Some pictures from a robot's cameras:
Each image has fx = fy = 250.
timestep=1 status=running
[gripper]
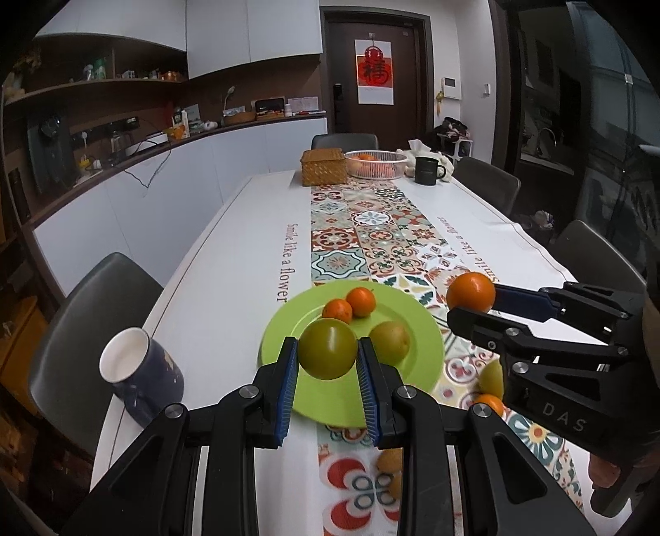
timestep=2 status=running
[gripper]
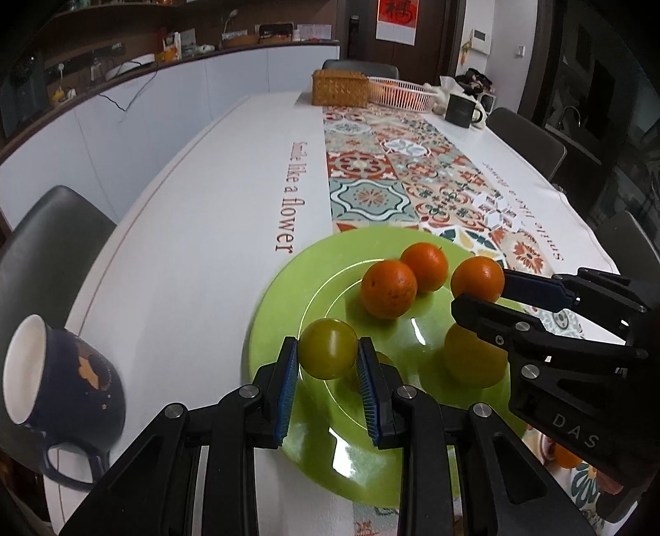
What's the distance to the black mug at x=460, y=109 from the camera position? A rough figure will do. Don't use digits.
Five hundred fifty-five millimetres
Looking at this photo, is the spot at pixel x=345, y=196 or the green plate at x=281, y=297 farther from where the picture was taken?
The spot at pixel x=345, y=196
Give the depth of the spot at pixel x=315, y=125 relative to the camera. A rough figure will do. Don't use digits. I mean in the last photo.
Four hundred seventy-one millimetres
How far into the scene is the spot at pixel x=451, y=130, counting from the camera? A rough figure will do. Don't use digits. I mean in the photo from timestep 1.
One thousand six hundred ninety-one millimetres
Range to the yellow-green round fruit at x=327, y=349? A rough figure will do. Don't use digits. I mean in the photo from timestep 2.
One hundred four millimetres
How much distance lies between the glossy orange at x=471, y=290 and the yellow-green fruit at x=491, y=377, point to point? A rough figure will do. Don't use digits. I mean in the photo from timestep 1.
One hundred fifty-nine millimetres
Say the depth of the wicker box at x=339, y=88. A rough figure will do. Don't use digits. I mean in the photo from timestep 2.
Five hundred forty-nine millimetres
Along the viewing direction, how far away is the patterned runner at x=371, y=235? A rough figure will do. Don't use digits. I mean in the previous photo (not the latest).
Five hundred thirty-nine millimetres
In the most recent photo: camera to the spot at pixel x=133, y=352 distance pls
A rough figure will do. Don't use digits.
One hundred sixty-one millimetres
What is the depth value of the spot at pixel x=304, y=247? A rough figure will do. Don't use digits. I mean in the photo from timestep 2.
Two hundred thirty-seven millimetres
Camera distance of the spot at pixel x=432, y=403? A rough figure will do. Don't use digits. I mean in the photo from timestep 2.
Sixty-seven millimetres
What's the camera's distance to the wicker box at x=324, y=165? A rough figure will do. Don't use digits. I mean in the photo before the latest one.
Eight hundred seven millimetres
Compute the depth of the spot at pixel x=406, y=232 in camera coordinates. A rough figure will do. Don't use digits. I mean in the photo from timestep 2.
Two hundred twenty-five millimetres
